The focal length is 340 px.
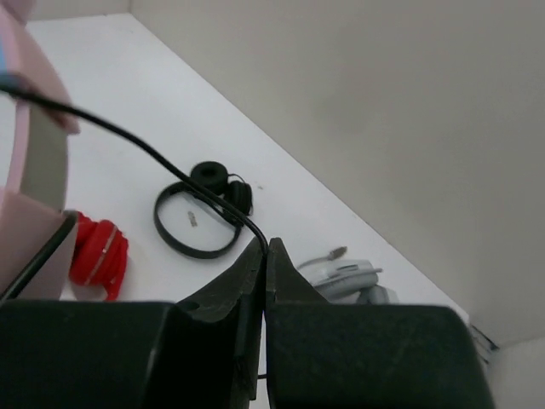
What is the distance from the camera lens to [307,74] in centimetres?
66.0

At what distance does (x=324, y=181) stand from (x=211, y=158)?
0.852ft

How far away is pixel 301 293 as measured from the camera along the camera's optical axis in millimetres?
84

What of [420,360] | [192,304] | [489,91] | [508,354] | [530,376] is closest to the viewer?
[420,360]

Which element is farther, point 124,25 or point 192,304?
point 124,25

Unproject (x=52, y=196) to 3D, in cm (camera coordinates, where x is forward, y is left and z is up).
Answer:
(8.2, 5.6, 0.1)

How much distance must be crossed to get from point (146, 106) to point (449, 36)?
0.560 meters

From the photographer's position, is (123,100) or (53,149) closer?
(53,149)

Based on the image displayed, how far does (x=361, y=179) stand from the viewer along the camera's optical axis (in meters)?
0.712

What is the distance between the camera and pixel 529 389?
603 millimetres

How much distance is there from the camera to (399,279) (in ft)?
2.301

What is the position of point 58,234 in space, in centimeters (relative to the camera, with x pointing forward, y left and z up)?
(8.1, 5.4, -0.8)

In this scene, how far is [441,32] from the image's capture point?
0.505 meters

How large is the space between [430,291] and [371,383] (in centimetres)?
78.2

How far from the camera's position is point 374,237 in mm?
745

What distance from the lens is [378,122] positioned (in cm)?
62.9

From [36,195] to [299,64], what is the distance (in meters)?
0.649

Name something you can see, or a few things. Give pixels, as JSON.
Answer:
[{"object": "cable", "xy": [151, 151]}, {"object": "band", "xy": [38, 162]}]
